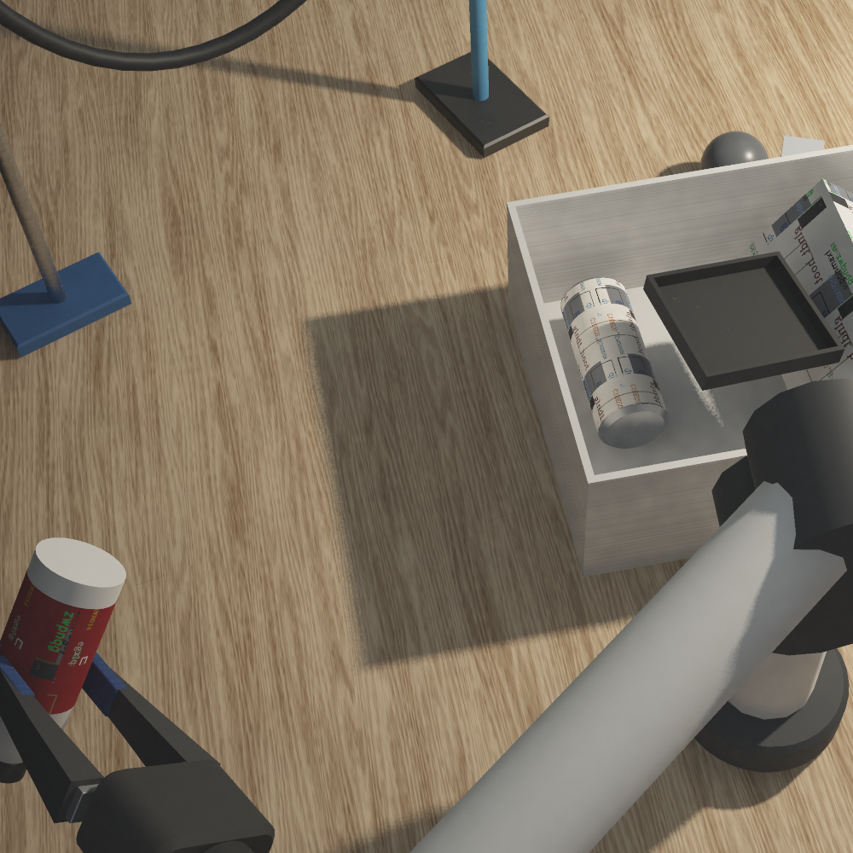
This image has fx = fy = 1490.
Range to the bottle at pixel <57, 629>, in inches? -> 33.9 inches
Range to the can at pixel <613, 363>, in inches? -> 43.6 inches
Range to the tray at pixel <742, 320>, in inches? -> 42.5 inches
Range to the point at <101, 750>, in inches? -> 39.7 inches
